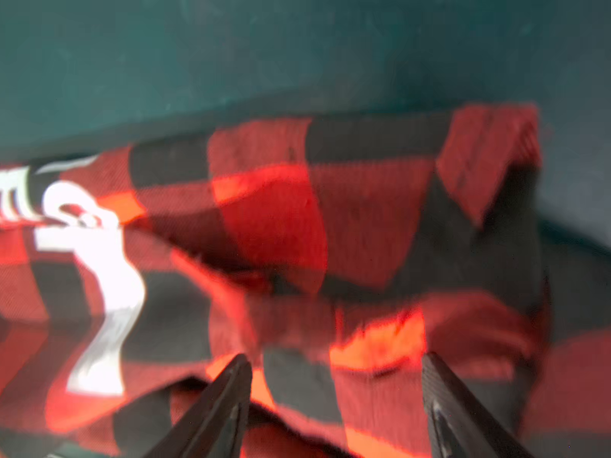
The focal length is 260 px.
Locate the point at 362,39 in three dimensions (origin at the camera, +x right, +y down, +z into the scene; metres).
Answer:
(0.016, -0.049, 0.068)

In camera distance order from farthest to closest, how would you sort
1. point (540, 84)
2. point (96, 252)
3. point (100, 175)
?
point (96, 252) → point (100, 175) → point (540, 84)

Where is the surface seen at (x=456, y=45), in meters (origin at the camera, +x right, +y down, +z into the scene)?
(0.039, -0.044, 0.061)

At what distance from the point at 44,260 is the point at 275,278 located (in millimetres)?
118

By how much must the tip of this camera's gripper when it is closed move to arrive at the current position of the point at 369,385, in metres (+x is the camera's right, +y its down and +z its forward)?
(0.020, 0.012, 0.010)

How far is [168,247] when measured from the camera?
108mm

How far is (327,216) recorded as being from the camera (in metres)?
0.084

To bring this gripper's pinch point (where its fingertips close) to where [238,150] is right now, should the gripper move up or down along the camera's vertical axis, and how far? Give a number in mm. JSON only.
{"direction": "up", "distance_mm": 71}

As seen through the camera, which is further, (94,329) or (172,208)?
(94,329)

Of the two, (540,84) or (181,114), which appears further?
(181,114)

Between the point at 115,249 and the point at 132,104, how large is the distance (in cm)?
5.7

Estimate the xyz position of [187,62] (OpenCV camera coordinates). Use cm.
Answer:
(-3.9, -5.3, 8.9)

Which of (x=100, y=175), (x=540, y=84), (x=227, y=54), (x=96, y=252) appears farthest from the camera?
(x=96, y=252)

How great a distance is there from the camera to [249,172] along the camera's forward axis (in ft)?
0.275

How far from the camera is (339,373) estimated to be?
0.108 metres

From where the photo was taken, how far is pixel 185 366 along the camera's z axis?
0.113 metres

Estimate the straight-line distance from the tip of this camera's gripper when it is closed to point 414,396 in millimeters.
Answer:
40

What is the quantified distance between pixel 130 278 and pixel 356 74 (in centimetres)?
12.1

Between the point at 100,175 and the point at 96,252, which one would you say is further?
the point at 96,252

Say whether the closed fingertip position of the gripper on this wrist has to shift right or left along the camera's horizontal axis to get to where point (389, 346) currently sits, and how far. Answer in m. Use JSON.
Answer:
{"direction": "right", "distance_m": 0.024}

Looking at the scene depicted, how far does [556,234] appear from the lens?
0.069 metres

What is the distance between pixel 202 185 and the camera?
3.61 inches

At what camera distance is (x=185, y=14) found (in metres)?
0.083

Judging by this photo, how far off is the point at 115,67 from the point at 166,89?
2.2 cm

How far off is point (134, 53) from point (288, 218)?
7.8 cm

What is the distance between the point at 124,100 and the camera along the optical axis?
0.106 meters

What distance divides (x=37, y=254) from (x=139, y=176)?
0.084m
